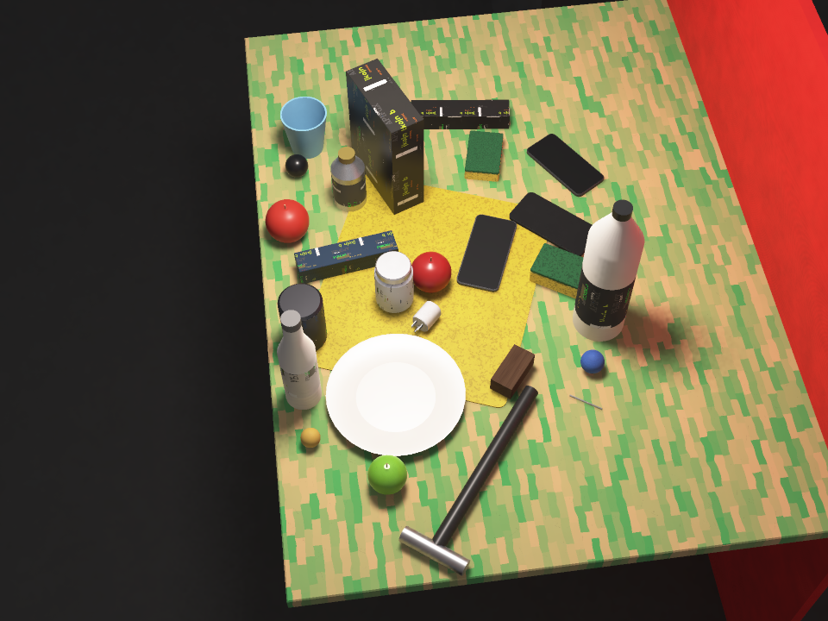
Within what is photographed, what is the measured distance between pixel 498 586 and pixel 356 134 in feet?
3.478

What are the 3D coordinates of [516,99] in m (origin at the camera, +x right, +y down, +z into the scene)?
(0.200, -0.413, 2.327)

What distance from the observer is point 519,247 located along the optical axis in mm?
2127

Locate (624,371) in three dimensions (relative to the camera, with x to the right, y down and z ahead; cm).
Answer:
(35.3, 10.2, 198.8)

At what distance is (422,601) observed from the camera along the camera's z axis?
2.582 metres

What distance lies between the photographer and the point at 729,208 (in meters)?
2.175

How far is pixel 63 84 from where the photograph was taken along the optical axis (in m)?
3.435

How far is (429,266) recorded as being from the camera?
202.6 centimetres

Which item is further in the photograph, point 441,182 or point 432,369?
point 441,182

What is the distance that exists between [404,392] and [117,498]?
1050mm

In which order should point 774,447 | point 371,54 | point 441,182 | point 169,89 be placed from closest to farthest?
point 774,447 < point 441,182 < point 371,54 < point 169,89

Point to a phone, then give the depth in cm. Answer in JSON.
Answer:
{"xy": [551, 223], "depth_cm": 214.5}

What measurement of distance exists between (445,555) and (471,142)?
81.6 cm

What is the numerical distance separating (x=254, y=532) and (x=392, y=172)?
1.009m

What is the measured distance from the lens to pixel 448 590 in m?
2.595

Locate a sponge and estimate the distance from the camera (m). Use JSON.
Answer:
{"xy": [557, 270], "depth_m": 2.055}

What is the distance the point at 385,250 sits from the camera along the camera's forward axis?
2.078 m

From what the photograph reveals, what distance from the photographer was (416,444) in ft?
6.226

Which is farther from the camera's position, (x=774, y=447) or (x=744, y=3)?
(x=744, y=3)
